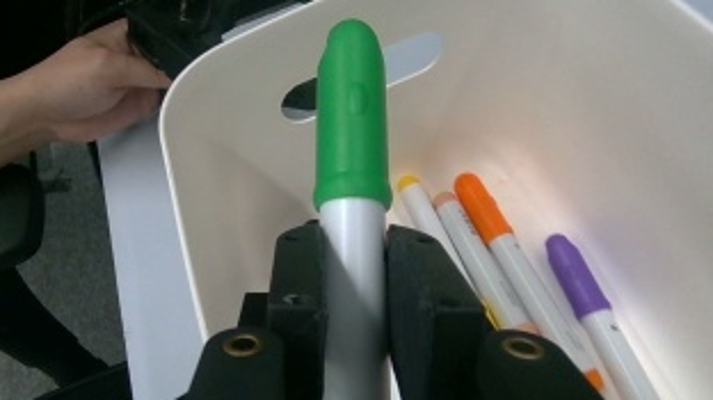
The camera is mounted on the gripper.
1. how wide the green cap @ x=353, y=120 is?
1.6 centimetres.
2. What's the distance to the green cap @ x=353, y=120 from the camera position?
11.2 centimetres.
